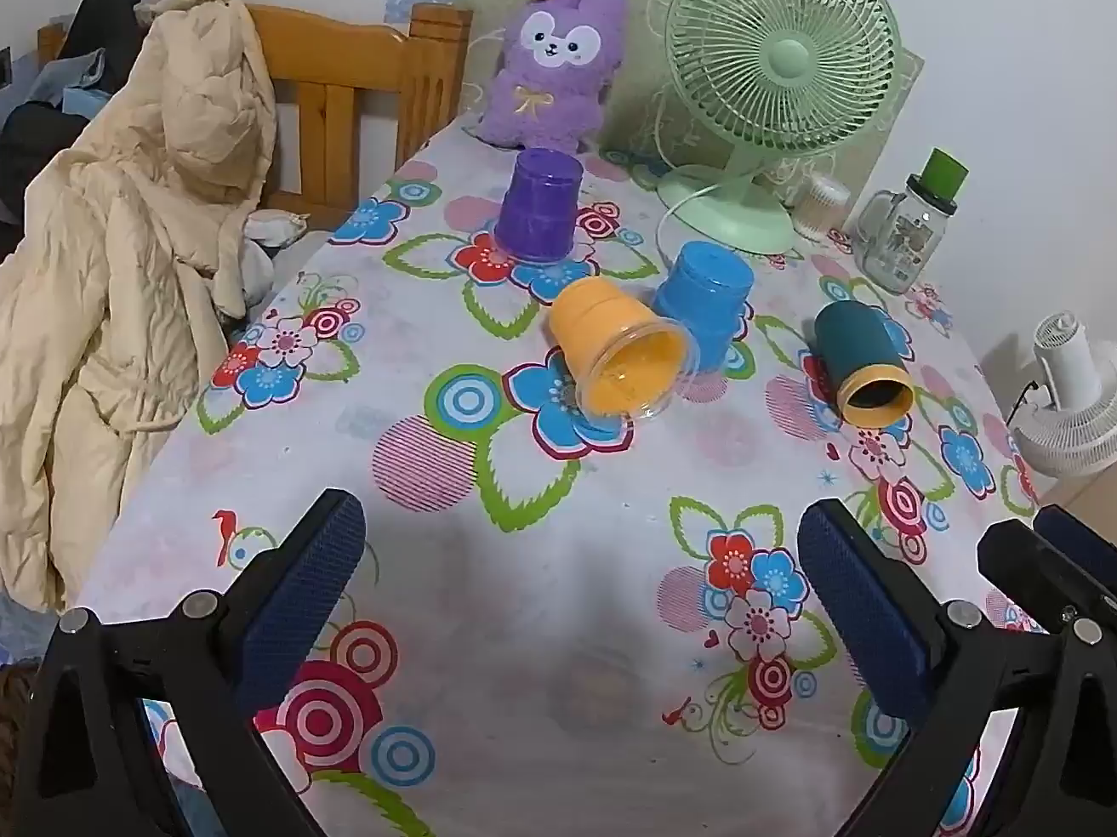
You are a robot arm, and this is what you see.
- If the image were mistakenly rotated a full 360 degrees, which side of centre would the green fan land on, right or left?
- Right.
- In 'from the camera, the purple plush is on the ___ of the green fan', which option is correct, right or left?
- Left.
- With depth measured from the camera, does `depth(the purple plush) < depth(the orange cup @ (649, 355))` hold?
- No.
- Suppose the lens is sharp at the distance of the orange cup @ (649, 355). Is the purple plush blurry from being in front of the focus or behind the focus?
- Behind the focus.
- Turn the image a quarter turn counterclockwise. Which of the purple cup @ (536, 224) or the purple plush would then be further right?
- The purple cup.
